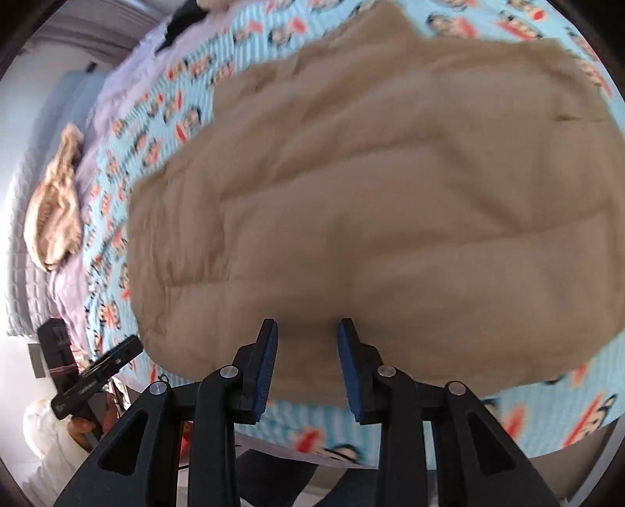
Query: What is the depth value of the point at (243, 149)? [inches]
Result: The depth is 7.1 inches.
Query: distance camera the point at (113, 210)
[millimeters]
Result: Estimated at 452 millimeters.
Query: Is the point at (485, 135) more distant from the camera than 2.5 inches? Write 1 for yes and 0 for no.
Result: 1
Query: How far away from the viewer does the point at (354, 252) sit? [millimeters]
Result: The camera is 137 millimeters from the point at (354, 252).
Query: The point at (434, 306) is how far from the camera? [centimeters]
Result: Looks like 11.5 centimeters.
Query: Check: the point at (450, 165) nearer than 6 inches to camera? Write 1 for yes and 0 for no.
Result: 1
